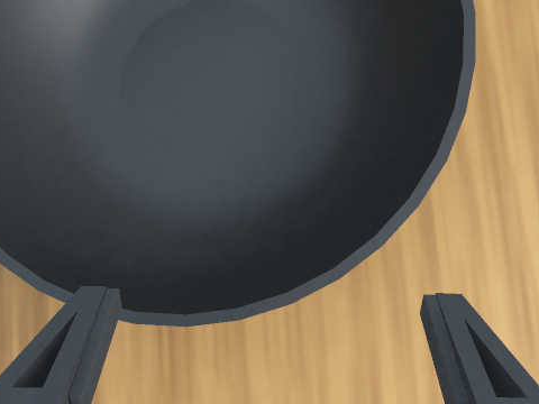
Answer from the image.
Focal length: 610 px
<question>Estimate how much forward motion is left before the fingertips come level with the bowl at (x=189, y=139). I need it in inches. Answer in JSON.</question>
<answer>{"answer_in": 3.9}</answer>
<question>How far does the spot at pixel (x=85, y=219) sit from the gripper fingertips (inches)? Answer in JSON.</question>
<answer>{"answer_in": 3.8}</answer>
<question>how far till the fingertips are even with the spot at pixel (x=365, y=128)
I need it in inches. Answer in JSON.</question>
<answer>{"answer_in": 3.4}</answer>
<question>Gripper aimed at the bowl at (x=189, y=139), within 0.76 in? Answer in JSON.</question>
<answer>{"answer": false}</answer>
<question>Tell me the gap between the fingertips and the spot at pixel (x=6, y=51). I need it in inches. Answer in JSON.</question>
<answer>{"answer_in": 5.3}</answer>
